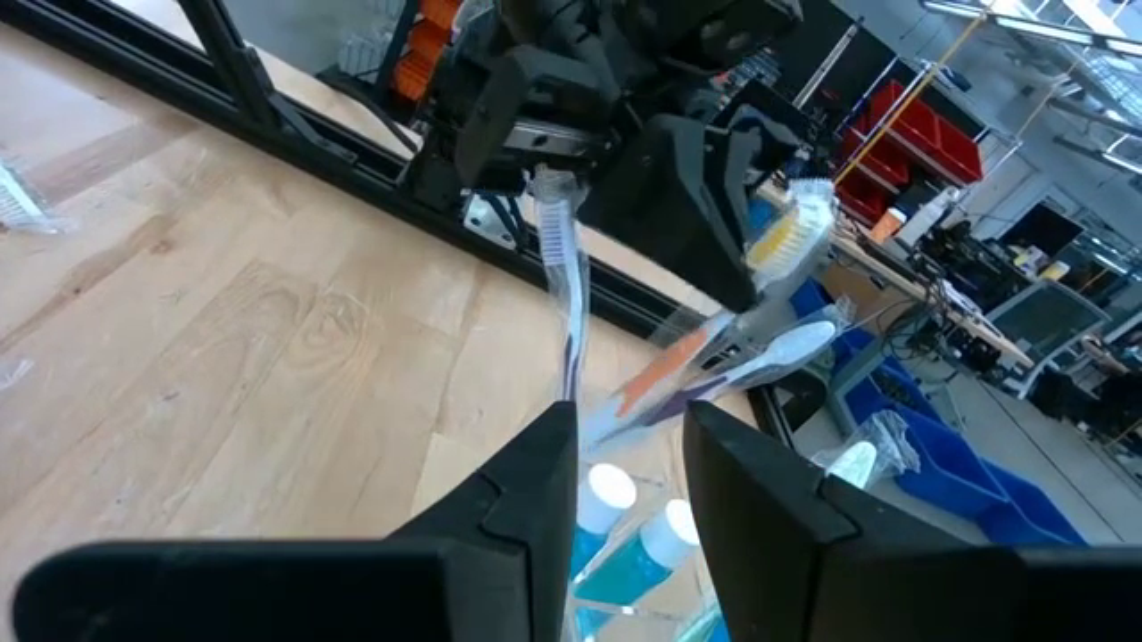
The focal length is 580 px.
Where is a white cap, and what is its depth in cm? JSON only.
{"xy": [609, 493], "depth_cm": 23.4}
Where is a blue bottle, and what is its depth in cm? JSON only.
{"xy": [652, 553], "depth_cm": 24.8}
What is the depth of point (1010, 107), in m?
4.347
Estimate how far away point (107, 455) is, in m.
0.236
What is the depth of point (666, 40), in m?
0.231
